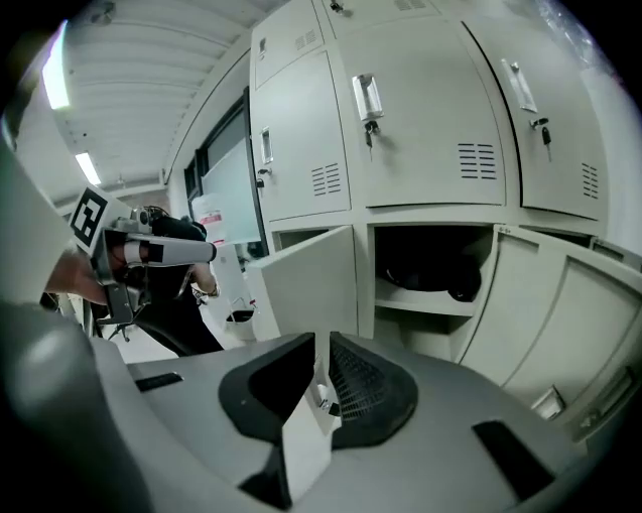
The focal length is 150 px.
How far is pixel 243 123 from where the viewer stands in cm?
139.8

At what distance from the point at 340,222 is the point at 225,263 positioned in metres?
1.377

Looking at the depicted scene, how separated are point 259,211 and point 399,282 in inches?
57.33

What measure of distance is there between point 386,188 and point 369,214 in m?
0.058

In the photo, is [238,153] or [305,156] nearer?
[305,156]

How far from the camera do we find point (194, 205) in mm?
1131

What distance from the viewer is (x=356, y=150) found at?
0.257 m

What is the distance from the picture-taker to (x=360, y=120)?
22.7 cm

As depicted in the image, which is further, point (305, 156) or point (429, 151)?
point (305, 156)

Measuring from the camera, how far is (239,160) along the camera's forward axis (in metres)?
1.523

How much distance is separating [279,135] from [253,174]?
1260 mm

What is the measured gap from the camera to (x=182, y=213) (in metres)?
2.537

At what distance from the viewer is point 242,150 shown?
57.26 inches

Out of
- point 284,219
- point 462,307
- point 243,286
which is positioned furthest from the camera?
point 243,286

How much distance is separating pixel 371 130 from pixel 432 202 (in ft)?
0.524

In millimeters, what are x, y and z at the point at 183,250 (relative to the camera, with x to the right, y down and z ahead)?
(-150, -7, 134)

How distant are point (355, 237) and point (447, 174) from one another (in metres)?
0.207

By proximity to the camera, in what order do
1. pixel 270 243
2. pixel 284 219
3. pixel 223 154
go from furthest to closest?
pixel 223 154 → pixel 270 243 → pixel 284 219

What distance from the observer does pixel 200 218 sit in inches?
46.09

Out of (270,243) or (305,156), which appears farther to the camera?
(270,243)

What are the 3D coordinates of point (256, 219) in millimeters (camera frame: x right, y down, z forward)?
(-735, -426, 1642)

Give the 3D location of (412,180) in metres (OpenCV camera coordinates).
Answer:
(0.155, -0.129, 0.220)

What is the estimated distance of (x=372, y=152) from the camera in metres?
0.237
